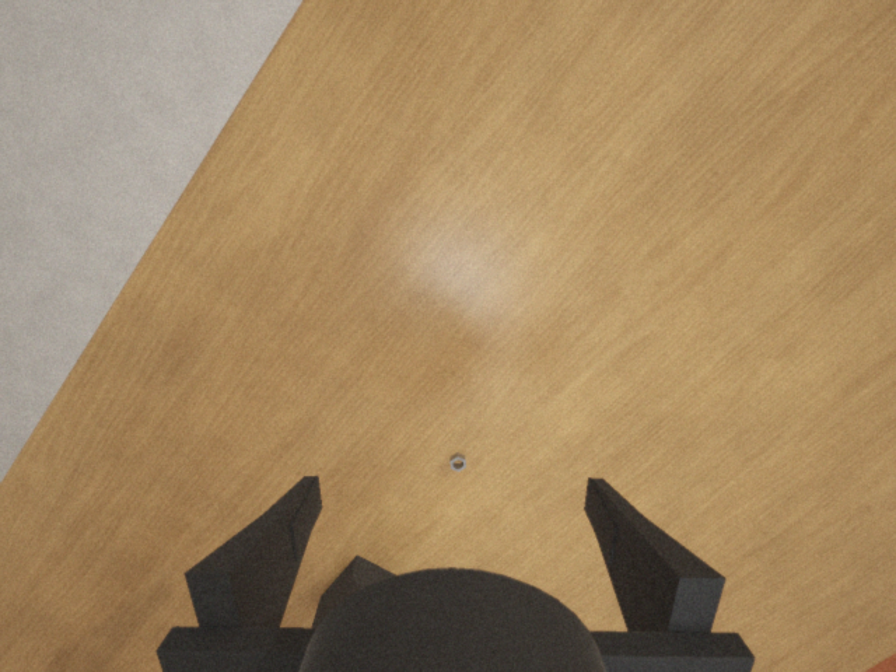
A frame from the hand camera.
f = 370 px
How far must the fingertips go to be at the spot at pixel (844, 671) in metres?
About 0.445 m.

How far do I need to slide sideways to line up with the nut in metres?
0.004 m to the right.

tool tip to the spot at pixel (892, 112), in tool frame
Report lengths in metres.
0.213 m to the right, 0.146 m up and 0.092 m forward.

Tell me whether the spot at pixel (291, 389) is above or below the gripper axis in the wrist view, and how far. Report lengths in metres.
0.003 m up.

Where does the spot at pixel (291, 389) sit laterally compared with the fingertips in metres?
0.093 m to the left.

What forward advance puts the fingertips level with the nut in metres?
About 0.081 m.

